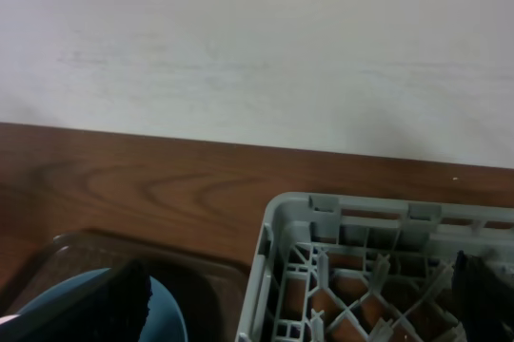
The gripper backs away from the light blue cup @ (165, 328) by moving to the right.
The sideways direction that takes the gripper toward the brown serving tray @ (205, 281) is left.
